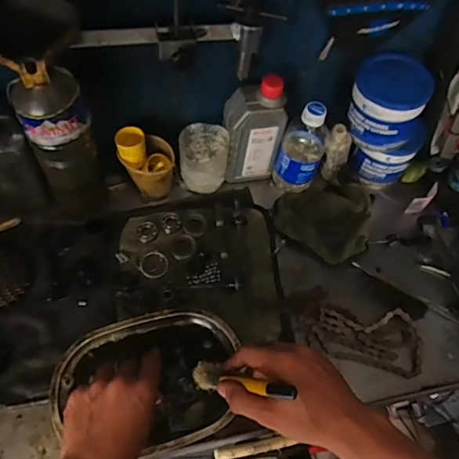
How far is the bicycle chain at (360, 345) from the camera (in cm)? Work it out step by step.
Endpoints: (299, 316), (420, 350)
Physical size ≈ 16.6 cm
Size in the image = √((420 - 299)² + (350 - 316)²) = 126 px
Focal length ≈ 470 px
Depth = focal length · physical size / size in the image = 470 · 16.6 / 126 = 61.9 cm
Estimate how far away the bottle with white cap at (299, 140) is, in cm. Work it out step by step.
Endpoints: (318, 101), (288, 191)
Physical size ≈ 14.0 cm
Size in the image = √((318 - 288)² + (191 - 101)²) = 95 px
Depth = focal length · physical size / size in the image = 470 · 14.0 / 95 = 69.3 cm
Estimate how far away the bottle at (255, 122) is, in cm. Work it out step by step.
Endpoints: (263, 77), (267, 177)
Physical size ≈ 14.7 cm
Size in the image = √((267 - 263)² + (177 - 77)²) = 100 px
Depth = focal length · physical size / size in the image = 470 · 14.7 / 100 = 69.1 cm
